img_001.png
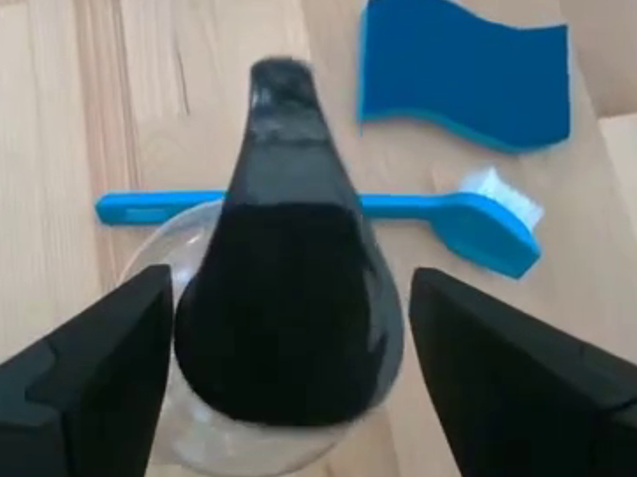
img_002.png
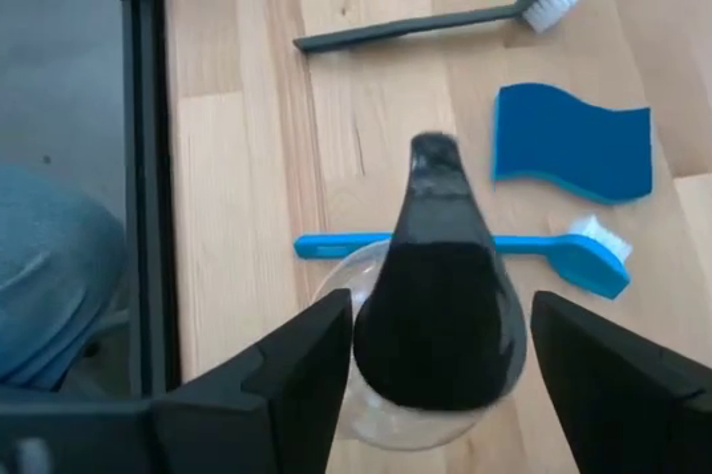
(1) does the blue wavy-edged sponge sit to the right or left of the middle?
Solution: Right.
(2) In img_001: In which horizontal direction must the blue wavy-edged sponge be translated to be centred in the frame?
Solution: Left.
